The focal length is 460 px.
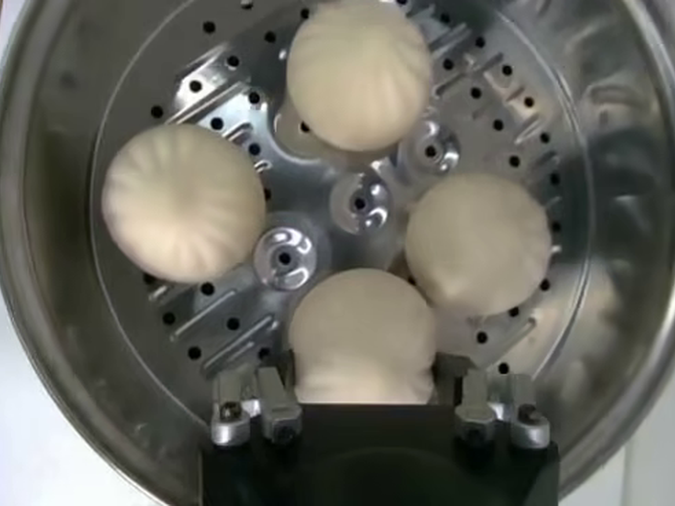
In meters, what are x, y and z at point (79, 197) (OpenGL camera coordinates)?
(-0.124, 0.027, -0.219)

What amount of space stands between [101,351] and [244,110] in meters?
0.141

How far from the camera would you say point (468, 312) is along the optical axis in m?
0.234

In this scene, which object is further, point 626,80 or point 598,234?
point 598,234

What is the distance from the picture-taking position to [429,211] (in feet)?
0.771

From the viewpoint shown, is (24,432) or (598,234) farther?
(24,432)

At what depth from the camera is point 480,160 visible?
0.856 ft

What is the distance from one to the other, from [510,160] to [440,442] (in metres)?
0.179

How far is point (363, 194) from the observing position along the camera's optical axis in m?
0.257

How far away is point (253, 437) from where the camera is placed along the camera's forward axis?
0.149 metres

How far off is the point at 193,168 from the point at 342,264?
0.312 feet

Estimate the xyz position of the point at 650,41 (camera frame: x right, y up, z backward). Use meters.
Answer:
(0.143, 0.096, -0.205)

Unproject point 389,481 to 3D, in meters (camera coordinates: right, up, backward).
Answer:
(0.015, -0.065, -0.128)

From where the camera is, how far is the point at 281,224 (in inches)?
9.87

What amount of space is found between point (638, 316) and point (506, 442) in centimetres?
10.3

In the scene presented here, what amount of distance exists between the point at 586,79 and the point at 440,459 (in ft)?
0.687

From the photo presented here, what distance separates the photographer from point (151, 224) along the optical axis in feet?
0.664

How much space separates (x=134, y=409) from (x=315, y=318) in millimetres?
90

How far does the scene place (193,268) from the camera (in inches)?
8.46

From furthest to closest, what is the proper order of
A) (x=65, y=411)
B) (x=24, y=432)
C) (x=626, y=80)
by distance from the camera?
(x=24, y=432) > (x=626, y=80) > (x=65, y=411)

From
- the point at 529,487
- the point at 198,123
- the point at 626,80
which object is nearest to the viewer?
the point at 529,487

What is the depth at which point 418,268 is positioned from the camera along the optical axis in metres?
0.237

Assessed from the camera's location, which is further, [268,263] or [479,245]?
[268,263]
